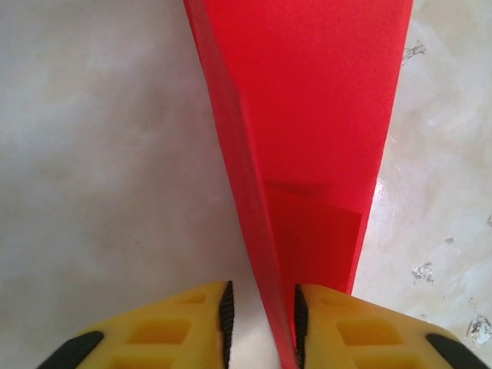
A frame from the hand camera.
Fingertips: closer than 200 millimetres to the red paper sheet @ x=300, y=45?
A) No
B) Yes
B)
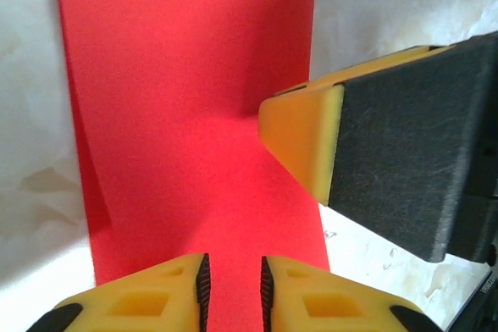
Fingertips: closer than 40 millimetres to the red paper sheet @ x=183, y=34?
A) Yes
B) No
B)
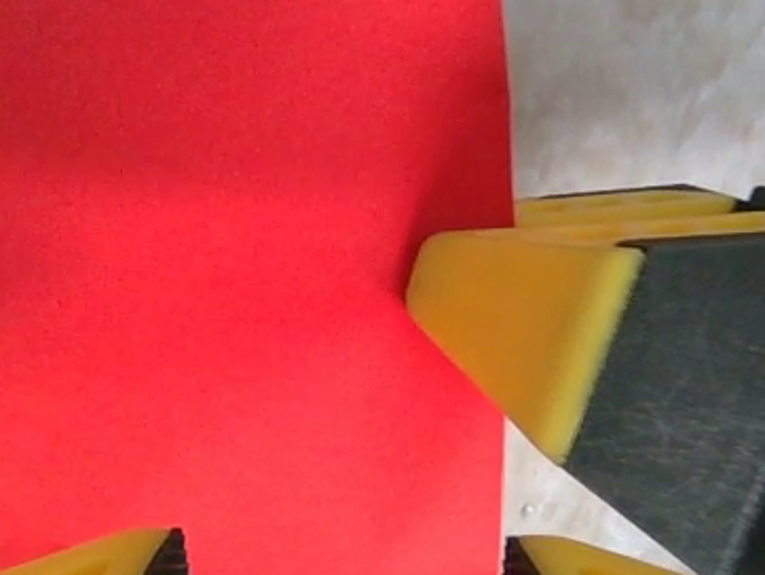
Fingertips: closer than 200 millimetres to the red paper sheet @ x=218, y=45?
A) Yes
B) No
A)
